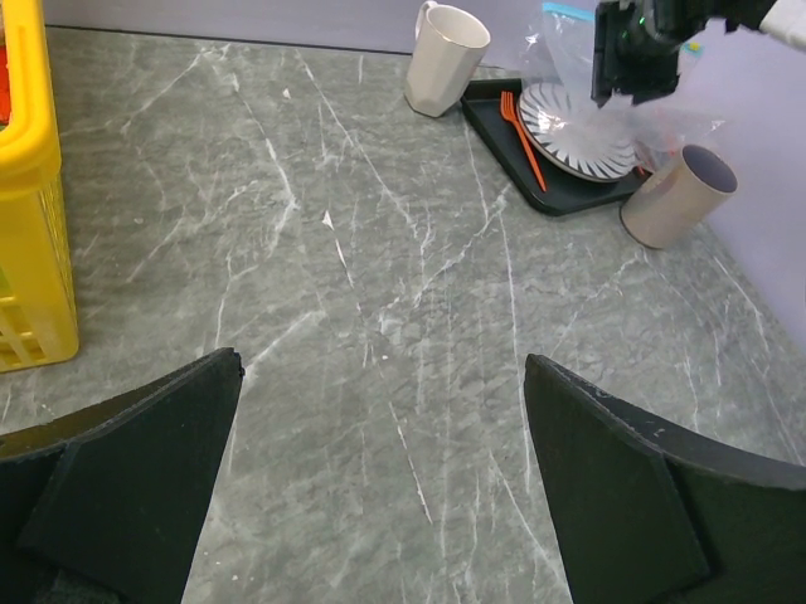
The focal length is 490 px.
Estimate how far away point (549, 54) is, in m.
0.759
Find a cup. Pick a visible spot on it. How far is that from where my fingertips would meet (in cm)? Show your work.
Where the fingertips would meet: pixel (381, 363), depth ~ 14.9 cm
Cup: pixel (451, 44), depth ~ 56.4 cm
Forward = object depth - fingertip depth = 56.4 - 14.9 = 41.5 cm
Right of the fingertips ~ 6.4 cm
Down from the fingertips ~ -31.8 cm
Straight-line distance = sqrt(forward**2 + right**2 + down**2) = sqrt(41.5**2 + 6.4**2 + (-31.8)**2) = 52.7 cm
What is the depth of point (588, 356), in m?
0.537
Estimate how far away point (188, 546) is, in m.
0.115
